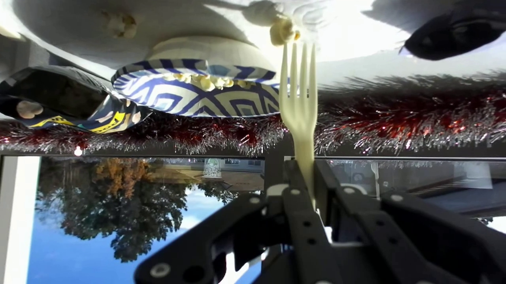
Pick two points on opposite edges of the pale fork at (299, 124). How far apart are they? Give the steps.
Real size ≈ 1.8 cm
Endpoints: (284, 124), (316, 124)
Apparent size = 316 - 284 = 32 px
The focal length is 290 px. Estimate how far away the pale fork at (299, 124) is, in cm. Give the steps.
Depth = focal length * real size / apparent size = 290 * 1.8 / 32 = 16.3 cm
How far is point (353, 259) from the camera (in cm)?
8.9
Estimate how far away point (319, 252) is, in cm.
8.2
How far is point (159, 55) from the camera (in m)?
0.183
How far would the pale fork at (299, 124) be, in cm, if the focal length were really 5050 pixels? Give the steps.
Depth = focal length * real size / apparent size = 5050 * 1.8 / 32 = 284.1 cm
